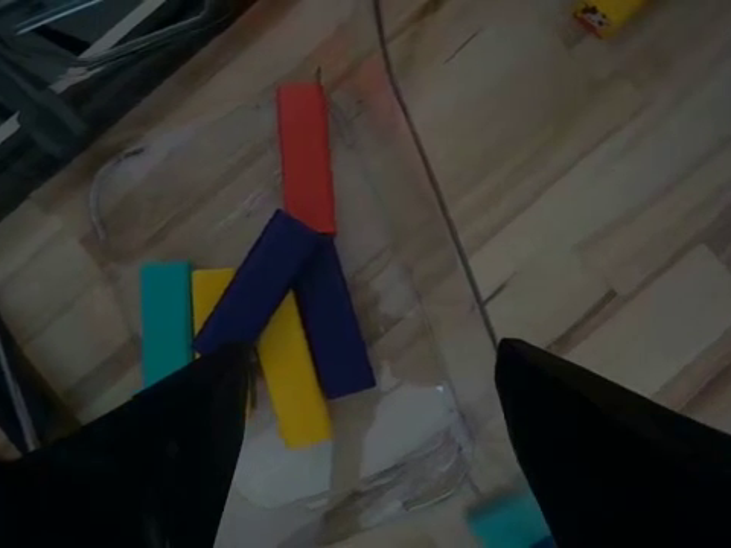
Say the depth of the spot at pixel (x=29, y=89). About 0.25 meters from the camera.
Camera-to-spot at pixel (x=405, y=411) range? Depth: 0.25 meters.
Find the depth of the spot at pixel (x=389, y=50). Roughly 0.26 meters from the viewpoint.
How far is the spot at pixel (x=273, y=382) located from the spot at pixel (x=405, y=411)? The distance is about 0.07 meters.
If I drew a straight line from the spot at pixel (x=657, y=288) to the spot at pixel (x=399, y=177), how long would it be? Estimated: 0.14 meters.
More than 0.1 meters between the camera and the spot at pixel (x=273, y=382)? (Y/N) Y
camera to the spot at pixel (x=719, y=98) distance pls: About 0.27 meters from the camera.
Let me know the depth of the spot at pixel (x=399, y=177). It's roughly 0.26 meters from the lens.
